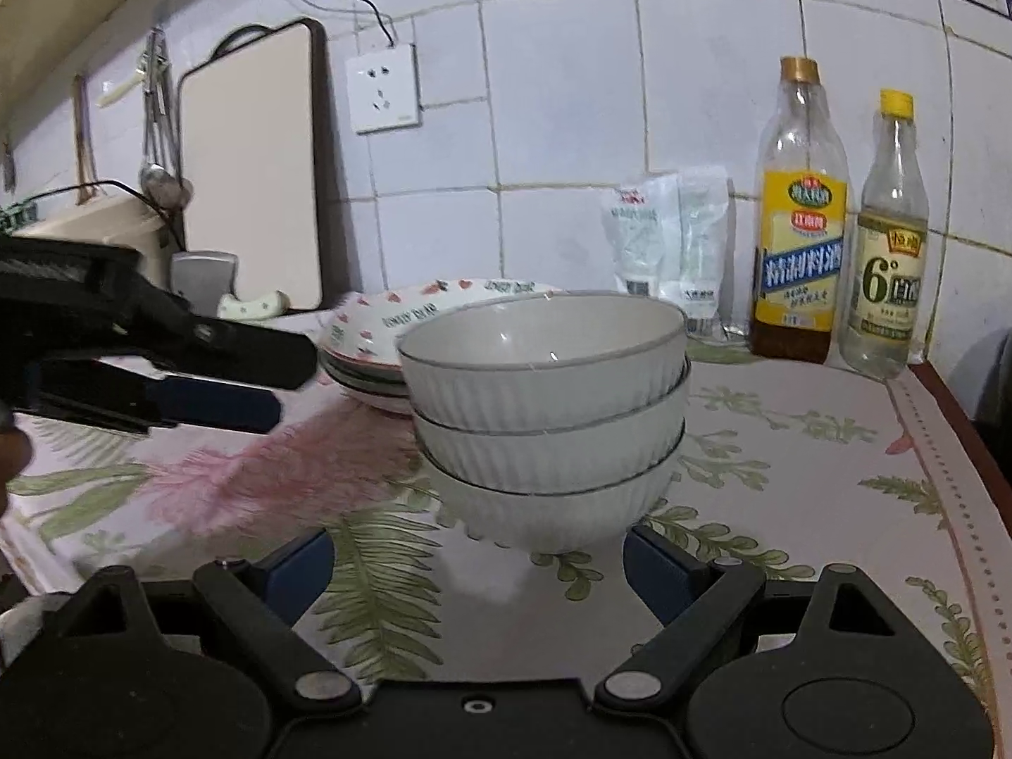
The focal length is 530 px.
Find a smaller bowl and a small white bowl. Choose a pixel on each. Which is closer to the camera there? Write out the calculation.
Smaller bowl: pixel (549, 524), depth ≈ 19.1 cm
Small white bowl: pixel (553, 339), depth ≈ 25.4 cm
Compare the depths: 19.1 < 25.4
Closer: smaller bowl
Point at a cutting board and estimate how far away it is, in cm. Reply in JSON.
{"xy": [248, 101], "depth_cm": 52.5}
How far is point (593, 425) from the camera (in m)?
0.17
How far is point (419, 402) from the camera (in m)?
0.20
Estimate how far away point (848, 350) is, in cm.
37.5
